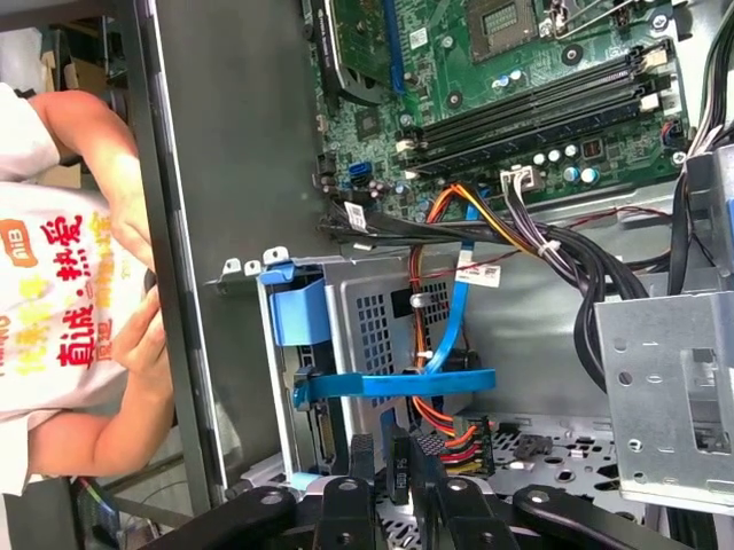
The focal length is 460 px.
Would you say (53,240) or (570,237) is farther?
(53,240)

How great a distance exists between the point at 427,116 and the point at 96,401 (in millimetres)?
697

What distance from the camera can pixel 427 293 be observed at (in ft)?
0.910

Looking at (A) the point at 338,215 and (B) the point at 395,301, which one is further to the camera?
(A) the point at 338,215

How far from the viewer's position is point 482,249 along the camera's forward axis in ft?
0.893

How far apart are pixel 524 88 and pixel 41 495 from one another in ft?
3.747

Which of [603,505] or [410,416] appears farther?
[410,416]

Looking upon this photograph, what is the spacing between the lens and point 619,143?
251mm

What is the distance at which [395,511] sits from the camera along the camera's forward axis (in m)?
0.213

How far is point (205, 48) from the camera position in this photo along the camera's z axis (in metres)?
0.279

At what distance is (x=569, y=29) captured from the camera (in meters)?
0.261

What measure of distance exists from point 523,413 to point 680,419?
7.86 inches

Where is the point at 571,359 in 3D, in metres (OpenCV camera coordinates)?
(0.134, 0.051, 0.293)

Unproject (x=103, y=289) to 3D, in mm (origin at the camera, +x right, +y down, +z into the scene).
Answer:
(-416, 15, 721)

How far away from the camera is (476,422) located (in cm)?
20.4

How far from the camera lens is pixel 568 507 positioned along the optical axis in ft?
0.341

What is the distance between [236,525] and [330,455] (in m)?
0.128

